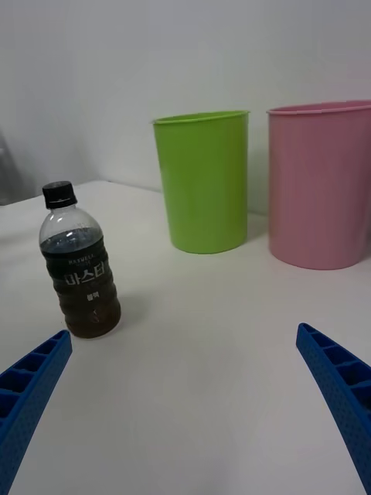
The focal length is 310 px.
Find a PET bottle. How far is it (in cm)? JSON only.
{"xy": [79, 263], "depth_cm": 32.1}
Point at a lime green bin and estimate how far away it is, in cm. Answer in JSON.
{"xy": [205, 180], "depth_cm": 47.1}
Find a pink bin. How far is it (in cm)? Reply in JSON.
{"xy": [322, 184], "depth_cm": 39.2}
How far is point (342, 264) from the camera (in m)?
0.44
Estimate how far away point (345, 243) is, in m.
0.43
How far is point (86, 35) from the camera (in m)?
0.84
